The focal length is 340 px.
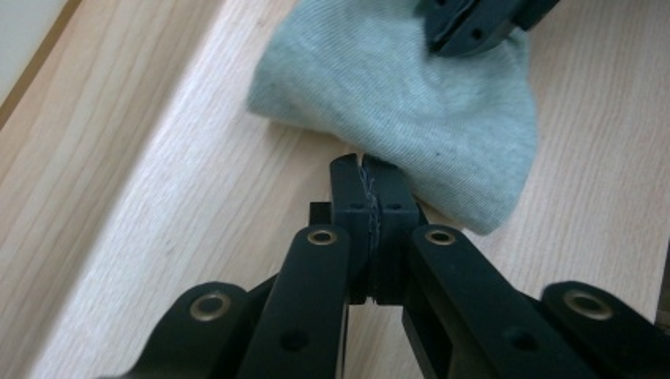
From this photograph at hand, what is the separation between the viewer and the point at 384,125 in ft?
0.281

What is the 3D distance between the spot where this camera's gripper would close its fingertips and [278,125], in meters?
0.040

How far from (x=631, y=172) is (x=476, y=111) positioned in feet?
0.232

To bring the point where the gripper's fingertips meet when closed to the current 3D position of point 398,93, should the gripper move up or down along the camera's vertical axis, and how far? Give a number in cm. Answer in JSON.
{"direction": "up", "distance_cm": 3.2}

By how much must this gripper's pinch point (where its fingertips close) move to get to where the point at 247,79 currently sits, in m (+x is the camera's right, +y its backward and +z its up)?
(-0.039, -0.003, 0.045)

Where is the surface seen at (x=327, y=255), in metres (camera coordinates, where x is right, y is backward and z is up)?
(-0.001, -0.065, -0.012)

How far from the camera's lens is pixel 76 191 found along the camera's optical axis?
105 millimetres

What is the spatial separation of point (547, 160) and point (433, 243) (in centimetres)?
7.7

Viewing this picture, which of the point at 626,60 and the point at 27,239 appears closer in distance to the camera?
the point at 27,239

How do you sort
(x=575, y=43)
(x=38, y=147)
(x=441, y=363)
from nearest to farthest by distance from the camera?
(x=441, y=363)
(x=38, y=147)
(x=575, y=43)

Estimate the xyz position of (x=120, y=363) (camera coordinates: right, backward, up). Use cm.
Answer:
(-6.1, -9.7, -5.0)

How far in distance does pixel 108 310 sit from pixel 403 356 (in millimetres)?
89

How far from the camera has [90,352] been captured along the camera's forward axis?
0.319ft

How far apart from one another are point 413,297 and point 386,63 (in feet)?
0.192

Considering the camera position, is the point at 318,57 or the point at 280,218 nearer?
the point at 318,57

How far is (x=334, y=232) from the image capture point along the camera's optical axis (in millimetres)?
71

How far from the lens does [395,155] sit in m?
0.083

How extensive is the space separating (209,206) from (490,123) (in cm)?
8.6

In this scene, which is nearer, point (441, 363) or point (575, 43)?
point (441, 363)

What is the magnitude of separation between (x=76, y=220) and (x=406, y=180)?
99mm

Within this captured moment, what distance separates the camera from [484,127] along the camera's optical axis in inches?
3.64

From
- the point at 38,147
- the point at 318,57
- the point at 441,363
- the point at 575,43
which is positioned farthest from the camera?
the point at 575,43

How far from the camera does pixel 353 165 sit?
9.4 centimetres

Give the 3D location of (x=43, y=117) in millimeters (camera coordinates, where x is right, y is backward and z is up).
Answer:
(-93, -109, 23)

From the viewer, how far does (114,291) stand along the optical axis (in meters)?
0.101

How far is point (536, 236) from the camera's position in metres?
0.113

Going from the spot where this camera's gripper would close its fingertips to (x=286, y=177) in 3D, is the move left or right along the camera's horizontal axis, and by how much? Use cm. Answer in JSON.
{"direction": "left", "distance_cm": 2.5}
